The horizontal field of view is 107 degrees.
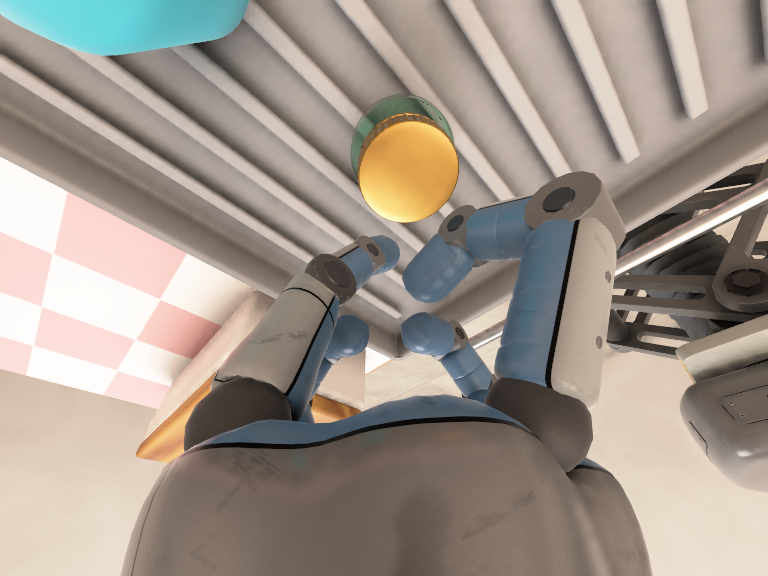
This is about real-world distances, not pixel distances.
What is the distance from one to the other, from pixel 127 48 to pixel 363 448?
0.538 feet

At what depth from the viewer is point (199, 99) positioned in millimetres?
207

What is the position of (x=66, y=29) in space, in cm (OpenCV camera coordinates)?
(-10.6, -8.6, 9.6)

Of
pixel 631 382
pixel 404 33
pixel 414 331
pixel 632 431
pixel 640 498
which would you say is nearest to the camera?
pixel 414 331

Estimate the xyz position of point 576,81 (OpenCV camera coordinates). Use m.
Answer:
(0.138, -0.148, 0.205)

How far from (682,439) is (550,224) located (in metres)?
2.105

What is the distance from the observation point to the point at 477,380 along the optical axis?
113 millimetres

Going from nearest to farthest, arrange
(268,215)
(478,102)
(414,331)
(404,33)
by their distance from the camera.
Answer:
(414,331) < (404,33) < (478,102) < (268,215)

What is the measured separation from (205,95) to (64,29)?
0.124 metres

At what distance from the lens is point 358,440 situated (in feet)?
0.108

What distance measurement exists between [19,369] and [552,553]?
73.5cm

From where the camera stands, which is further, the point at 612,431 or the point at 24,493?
the point at 612,431

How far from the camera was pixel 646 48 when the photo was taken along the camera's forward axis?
0.634 ft

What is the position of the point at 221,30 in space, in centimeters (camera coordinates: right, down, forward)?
(-9.0, -14.3, 15.9)

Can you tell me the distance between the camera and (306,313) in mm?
63

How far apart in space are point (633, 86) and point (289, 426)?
0.305 m

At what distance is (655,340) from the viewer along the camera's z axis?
1.669 metres

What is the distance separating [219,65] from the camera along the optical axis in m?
0.194

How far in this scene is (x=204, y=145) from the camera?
0.718 ft

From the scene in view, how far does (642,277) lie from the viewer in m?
0.421

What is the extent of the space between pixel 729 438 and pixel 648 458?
66.09 inches

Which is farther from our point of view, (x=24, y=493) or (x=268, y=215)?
(x=24, y=493)
